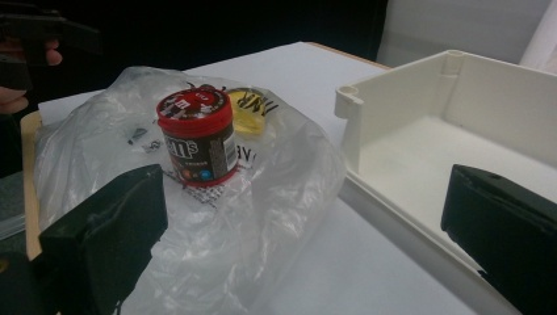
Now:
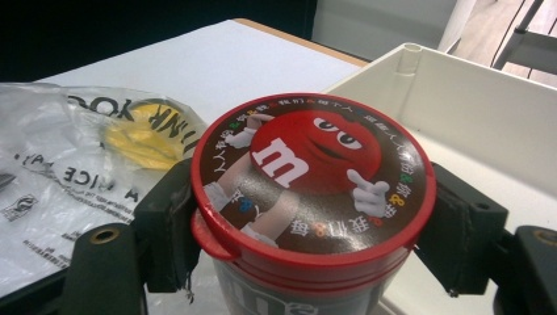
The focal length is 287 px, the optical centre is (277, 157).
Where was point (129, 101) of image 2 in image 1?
[224, 88]
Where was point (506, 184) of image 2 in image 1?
[541, 170]
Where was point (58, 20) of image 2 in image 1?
[166, 42]
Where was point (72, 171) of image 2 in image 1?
hidden
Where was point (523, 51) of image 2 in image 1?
out of view
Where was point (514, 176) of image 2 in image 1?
[551, 165]
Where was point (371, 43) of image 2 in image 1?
hidden
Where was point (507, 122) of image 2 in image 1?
[543, 115]
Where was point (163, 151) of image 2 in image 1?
[247, 121]
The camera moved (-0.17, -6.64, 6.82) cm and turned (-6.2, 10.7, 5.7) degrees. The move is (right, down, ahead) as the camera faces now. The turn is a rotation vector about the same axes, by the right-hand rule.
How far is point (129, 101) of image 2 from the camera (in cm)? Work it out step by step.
Same point in image 1: (224, 88)
Lens distortion: small
Without the rotation = (224, 88) rotated by (6.2, -10.7, -5.7) degrees = (154, 58)
Disparity in y = 58 - 101 = -43 px
Pixels from centre = 58 - 157 = -99 px
Depth = (focal length × move down - pixels from centre × move ahead) / disparity = (287 × (-6.64) - (-99) × 6.82) / (-43) = (-1905.68 - (-675.18)) / (-43) = -1230.5 / (-43) = 28.6 cm
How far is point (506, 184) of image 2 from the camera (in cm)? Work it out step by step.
Same point in image 1: (541, 170)
Lens distortion: small
Without the rotation = (541, 170) rotated by (6.2, -10.7, -5.7) degrees = (455, 119)
Disparity in y = 119 - 184 = -65 px
Pixels from centre = 119 - 157 = -38 px
Depth = (focal length × move down - pixels from centre × move ahead) / disparity = (287 × (-6.64) - (-38) × 6.82) / (-65) = (-1905.68 - (-259.16)) / (-65) = -1646.52 / (-65) = 25.3 cm
